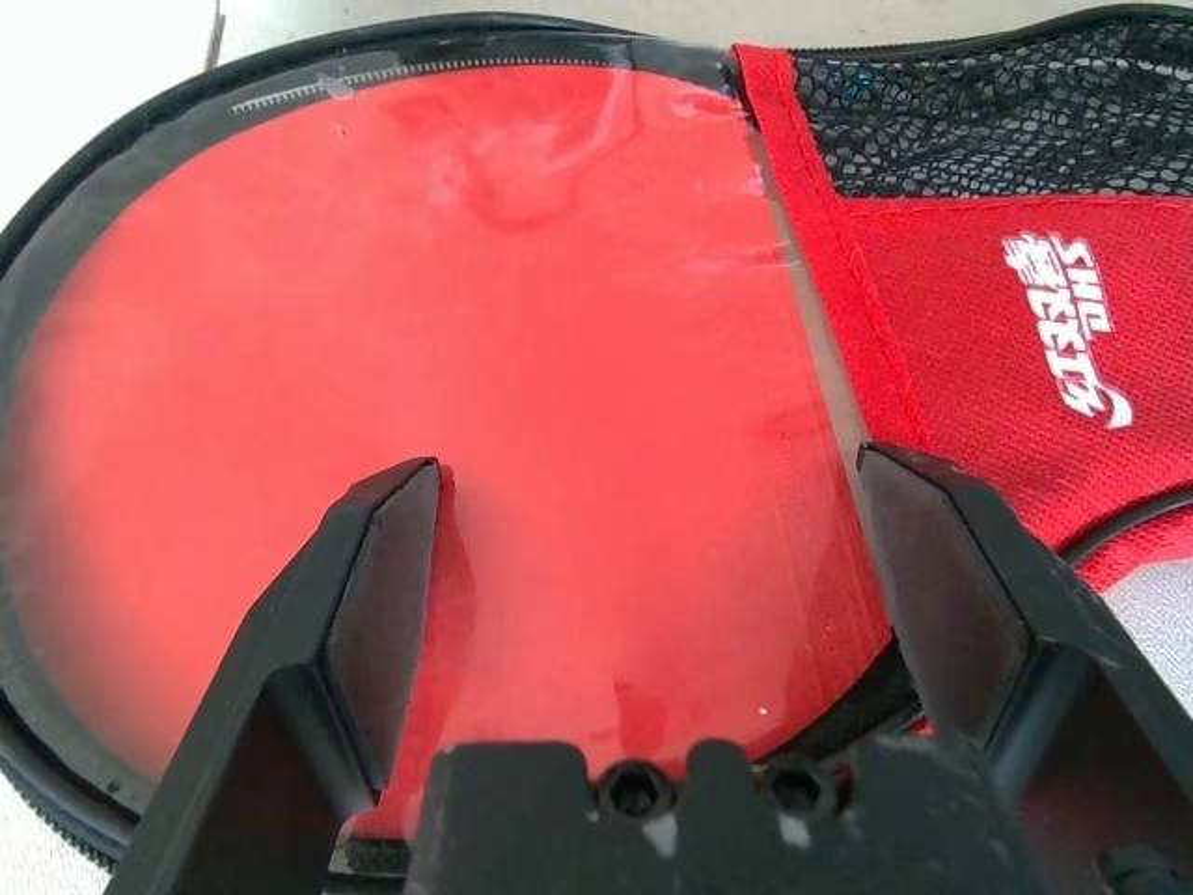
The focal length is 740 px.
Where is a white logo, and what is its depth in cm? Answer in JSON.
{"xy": [1057, 271], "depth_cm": 14.2}
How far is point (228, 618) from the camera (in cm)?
12.6
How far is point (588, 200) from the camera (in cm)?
16.1
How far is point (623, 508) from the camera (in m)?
0.133
